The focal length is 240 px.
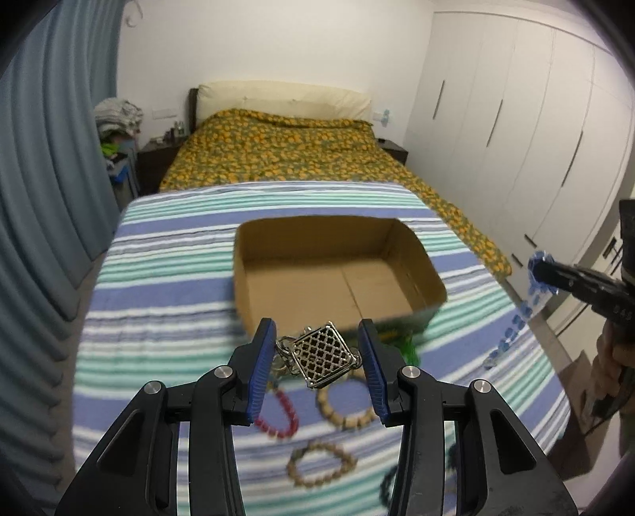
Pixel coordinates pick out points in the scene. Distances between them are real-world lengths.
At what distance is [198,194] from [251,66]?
6.256 feet

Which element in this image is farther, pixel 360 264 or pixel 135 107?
pixel 135 107

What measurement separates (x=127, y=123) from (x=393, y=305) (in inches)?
90.81

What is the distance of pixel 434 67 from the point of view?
181.8cm

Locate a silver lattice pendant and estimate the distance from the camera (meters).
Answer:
(323, 355), 0.113 meters

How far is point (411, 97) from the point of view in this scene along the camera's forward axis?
223.9 centimetres

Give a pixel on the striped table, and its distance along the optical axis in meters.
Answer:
(158,317), 0.319 meters

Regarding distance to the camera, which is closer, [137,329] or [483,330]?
[137,329]

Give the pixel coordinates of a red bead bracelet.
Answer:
(277, 416)

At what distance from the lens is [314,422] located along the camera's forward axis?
0.256 m

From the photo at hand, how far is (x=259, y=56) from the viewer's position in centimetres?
156.4

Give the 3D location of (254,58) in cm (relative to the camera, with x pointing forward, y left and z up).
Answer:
(156.9, 54.1, 182.8)

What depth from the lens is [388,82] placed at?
6.740 ft

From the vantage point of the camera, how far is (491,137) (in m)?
1.502

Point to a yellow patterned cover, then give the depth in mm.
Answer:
[297, 146], 1798 mm

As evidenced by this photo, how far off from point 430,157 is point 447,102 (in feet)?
2.190

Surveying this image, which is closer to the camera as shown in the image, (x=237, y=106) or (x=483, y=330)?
(x=483, y=330)

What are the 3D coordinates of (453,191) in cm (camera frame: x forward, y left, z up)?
(208.4, -136.5, 70.4)

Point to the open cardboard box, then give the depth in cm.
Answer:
(333,273), 44.0 cm

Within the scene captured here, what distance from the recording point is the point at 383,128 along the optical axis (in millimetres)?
2461

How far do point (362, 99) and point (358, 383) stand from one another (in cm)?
254.7

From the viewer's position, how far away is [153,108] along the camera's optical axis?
1.581 meters
